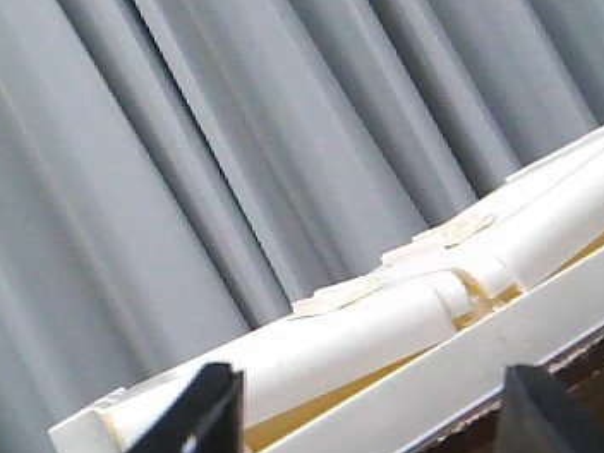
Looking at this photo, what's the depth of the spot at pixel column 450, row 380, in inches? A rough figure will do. ~13 inches
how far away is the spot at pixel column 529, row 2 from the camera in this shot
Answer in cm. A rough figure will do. ~105 centimeters
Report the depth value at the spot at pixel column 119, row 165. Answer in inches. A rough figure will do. ~34 inches
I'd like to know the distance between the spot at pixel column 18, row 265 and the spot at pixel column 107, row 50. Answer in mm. ~238 millimeters
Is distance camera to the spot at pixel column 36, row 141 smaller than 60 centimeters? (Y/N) N
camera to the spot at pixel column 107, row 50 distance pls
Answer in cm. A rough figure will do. ~90 centimeters
